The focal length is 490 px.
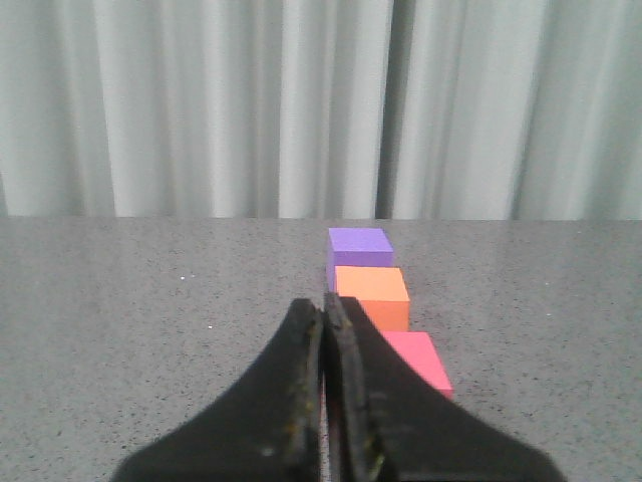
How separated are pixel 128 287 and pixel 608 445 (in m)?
0.451

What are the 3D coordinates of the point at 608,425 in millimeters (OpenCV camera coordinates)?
(214, 154, 369)

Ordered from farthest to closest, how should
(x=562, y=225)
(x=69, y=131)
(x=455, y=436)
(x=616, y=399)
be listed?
(x=562, y=225) → (x=69, y=131) → (x=616, y=399) → (x=455, y=436)

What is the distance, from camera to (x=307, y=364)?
0.087 metres

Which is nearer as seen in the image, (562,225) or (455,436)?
(455,436)

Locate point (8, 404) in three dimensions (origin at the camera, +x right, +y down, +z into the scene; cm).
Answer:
(-23.0, 13.6, 36.3)

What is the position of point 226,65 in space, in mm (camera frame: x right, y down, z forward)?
(-124, -198, 639)

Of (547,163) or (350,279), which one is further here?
(547,163)

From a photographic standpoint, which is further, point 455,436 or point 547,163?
point 547,163

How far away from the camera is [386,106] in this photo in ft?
2.312

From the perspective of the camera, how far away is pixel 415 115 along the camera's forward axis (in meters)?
0.688

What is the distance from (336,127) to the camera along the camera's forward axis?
27.85 inches

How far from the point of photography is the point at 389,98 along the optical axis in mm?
702

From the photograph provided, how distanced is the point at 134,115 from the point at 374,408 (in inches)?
26.03

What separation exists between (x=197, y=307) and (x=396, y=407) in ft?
1.465

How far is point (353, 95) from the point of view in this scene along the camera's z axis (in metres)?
0.685

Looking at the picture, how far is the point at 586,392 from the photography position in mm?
404

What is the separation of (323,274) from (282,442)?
1.669 ft

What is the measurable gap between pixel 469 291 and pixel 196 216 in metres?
0.399

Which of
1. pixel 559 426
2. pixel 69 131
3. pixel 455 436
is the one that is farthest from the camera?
pixel 69 131

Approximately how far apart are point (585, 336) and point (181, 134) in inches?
21.62

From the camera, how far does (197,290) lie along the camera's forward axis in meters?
0.523

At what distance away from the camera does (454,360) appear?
0.434 meters
